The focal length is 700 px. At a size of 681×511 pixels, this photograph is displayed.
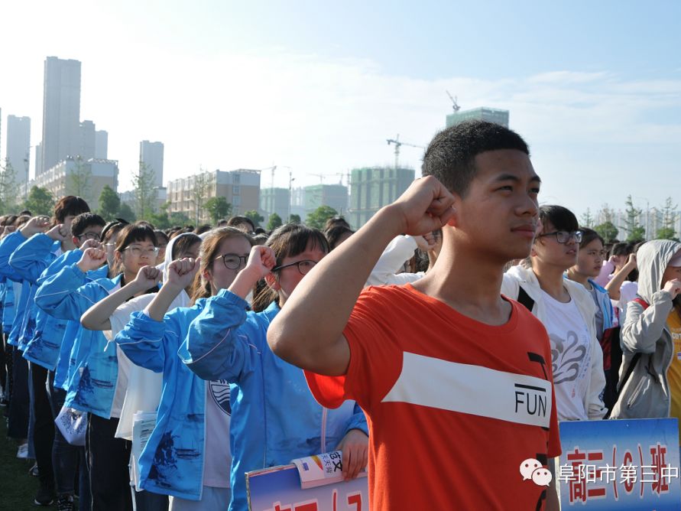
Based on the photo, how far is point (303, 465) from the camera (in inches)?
107

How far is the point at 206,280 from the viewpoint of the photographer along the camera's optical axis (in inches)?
148

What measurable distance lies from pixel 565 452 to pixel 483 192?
2.48 m

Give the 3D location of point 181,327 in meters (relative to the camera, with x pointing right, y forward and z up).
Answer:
(-0.81, 3.53, -0.37)

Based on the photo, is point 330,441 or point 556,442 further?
point 330,441

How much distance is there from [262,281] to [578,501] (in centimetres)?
217

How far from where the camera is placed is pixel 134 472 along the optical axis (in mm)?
3611

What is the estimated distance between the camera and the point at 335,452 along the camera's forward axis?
9.43 feet

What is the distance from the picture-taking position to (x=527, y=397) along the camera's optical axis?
1.95 meters

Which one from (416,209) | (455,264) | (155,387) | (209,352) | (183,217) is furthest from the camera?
(183,217)

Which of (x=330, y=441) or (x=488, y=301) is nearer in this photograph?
(x=488, y=301)

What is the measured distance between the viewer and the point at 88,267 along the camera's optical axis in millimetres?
5033

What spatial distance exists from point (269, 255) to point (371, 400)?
126 centimetres

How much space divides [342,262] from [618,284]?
6767 mm

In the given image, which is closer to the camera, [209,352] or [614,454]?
[209,352]

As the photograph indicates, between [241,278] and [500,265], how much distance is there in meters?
1.19

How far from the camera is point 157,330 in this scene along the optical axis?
3314 mm

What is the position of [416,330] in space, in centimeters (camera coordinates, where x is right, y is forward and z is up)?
(20, 186, -20)

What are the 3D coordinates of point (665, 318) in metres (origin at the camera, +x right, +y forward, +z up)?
(2.35, 5.12, -0.46)

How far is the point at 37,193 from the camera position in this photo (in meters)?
49.0

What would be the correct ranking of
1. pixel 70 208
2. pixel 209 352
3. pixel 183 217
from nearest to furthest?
pixel 209 352 < pixel 70 208 < pixel 183 217

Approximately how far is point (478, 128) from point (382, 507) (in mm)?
1102

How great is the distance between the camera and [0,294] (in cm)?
799
